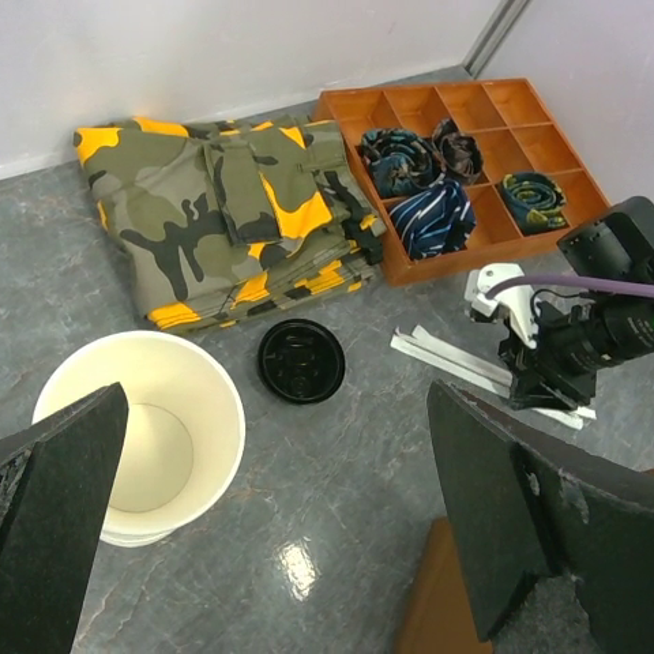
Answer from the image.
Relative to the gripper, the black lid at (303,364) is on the right.
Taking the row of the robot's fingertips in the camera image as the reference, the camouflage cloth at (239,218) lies above it.
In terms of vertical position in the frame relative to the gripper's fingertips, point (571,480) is further down.
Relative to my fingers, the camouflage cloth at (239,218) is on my left.
